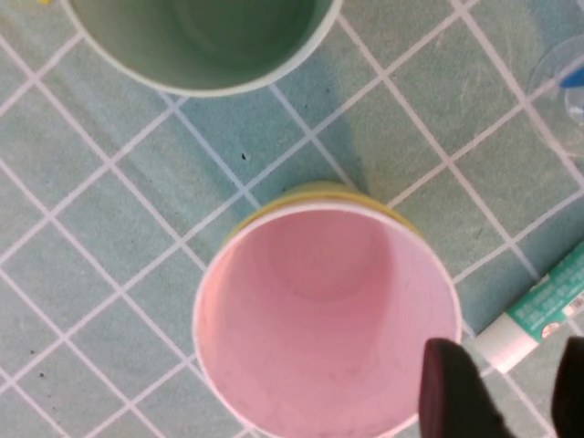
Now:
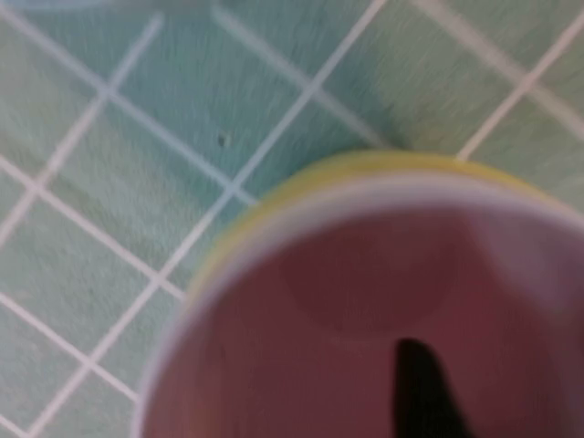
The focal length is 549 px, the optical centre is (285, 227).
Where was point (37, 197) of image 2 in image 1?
[109, 170]
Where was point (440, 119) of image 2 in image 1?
[389, 172]
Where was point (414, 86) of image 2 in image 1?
[377, 148]
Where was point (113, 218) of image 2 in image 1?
[159, 195]
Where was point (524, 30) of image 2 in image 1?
[453, 127]
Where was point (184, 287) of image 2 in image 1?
[197, 251]
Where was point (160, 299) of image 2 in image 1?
[178, 256]
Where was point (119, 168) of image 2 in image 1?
[171, 162]
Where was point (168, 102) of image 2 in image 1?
[213, 125]
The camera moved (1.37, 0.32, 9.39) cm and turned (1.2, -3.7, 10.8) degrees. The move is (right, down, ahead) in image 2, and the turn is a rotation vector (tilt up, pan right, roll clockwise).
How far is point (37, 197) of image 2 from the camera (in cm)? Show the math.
In image 1: (109, 170)
Lens distortion: small
Without the rotation = (109, 170) rotated by (-1.2, 3.7, -10.8) degrees = (141, 212)
Parallax in x = 141 - 37 = 104 px
Pixels from centre = 141 - 285 = -144 px
Depth = (focal length * move right - pixels from centre * move ahead) / parallax = (549 * 1.37 - (-144) * 9.39) / 104 = (752.13 - (-1352.16)) / 104 = 2104.29 / 104 = 20.2 cm
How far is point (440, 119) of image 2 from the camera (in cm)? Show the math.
In image 1: (389, 172)
Lens distortion: small
Without the rotation = (389, 172) rotated by (-1.2, 3.7, -10.8) degrees = (414, 161)
Parallax in y = 161 - 119 = 42 px
Pixels from centre = 161 - 227 = -66 px
Depth = (focal length * move down - pixels from centre * move ahead) / parallax = (549 * 0.32 - (-66) * 9.39) / 42 = (175.68 - (-619.74)) / 42 = 795.42 / 42 = 18.9 cm
